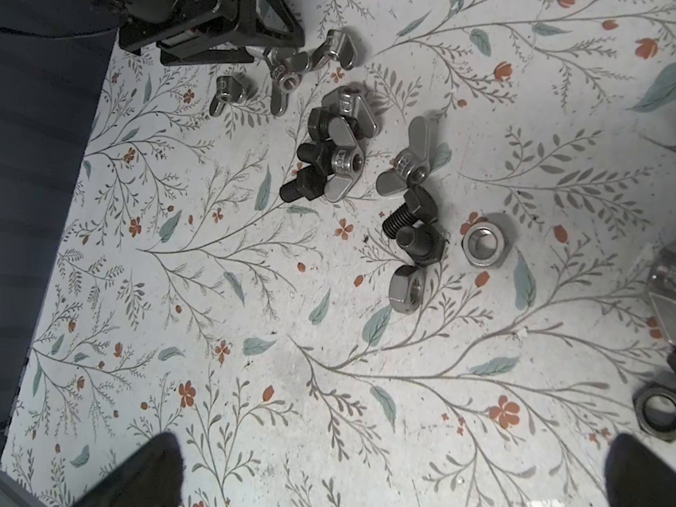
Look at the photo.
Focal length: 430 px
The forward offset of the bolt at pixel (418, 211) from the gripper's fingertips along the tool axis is 6.4 inches.
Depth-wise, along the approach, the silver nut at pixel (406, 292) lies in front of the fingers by 5.3 inches.
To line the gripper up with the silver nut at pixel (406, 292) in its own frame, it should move 0.3 inches right and 2.3 inches down.
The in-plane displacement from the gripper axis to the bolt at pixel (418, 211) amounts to 0.7 inches right and 1.0 inches down.
